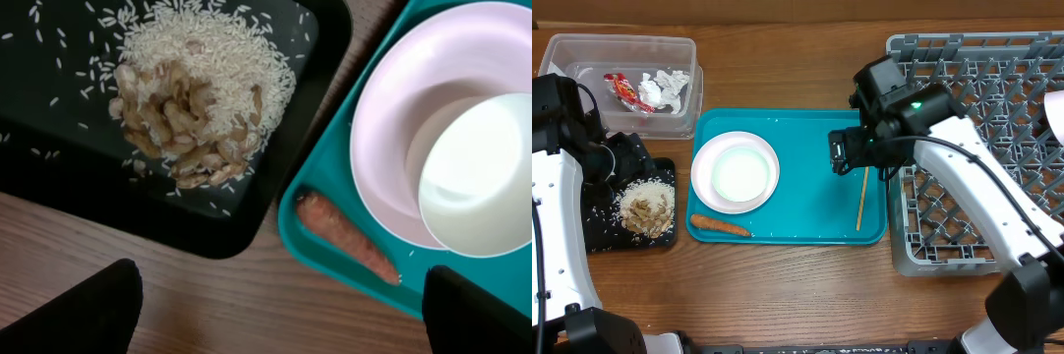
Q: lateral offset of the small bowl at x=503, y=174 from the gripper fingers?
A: Right 0.174 m.
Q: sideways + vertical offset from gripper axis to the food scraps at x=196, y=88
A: Left 0.054 m, then up 0.002 m.
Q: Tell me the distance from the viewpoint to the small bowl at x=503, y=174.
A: About 0.296 m.
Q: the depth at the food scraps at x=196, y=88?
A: About 0.235 m.
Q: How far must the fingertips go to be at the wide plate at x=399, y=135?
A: About 0.208 m.
